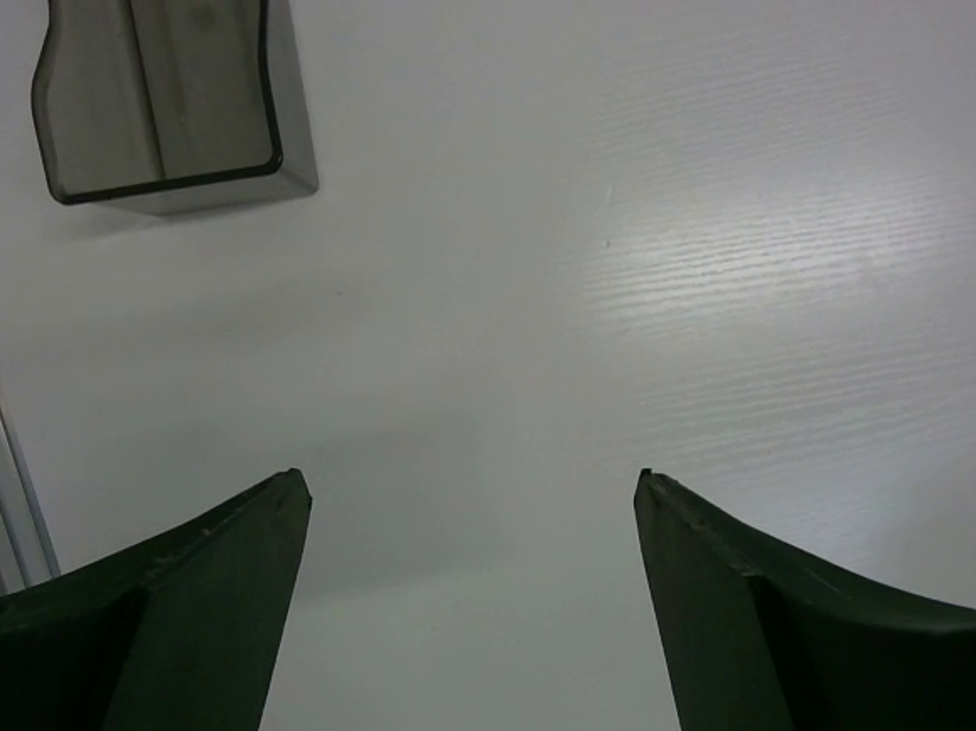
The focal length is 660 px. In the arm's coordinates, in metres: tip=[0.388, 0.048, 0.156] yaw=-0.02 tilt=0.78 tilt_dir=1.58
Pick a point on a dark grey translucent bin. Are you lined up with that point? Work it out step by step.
Dark grey translucent bin: at (167, 101)
Spot straight below the gripper: (490, 418)
Error right in the image ~ -0.133 m
Error up in the image ~ 0.133 m
Image right, in the arm's axes = (cos(yaw), sin(yaw)) = (cos(-0.02), sin(-0.02)) = (1.000, -0.020)
Image up, in the arm's axes = (-sin(yaw), cos(yaw)) = (0.020, 1.000)
Move = error right * image right + error up * image up = -0.133 * (1.000, -0.020) + 0.133 * (0.020, 1.000) = (-0.130, 0.136) m
Target = tip + move = (0.388, 0.048) + (-0.130, 0.136) = (0.258, 0.184) m
Length of the move = sqrt((-0.130)**2 + 0.136**2) = 0.188 m
Lined up (within 0.02 m)? 0.188 >= 0.02, so no
